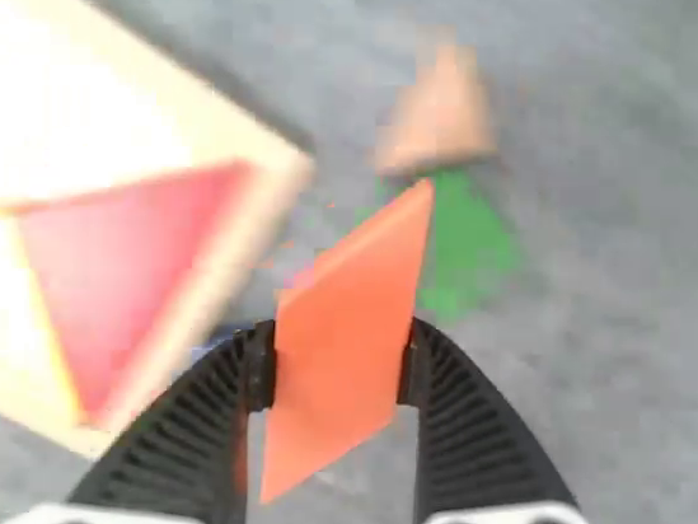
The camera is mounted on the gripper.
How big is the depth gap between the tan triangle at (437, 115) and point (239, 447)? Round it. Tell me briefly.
The tan triangle at (437, 115) sits 8 centimeters further back.
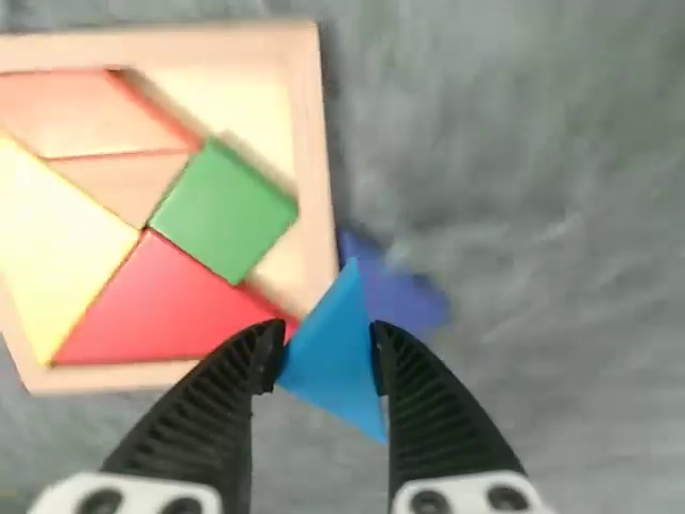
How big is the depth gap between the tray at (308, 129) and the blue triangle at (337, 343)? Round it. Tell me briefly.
The tray at (308, 129) sits 4 centimeters further back.
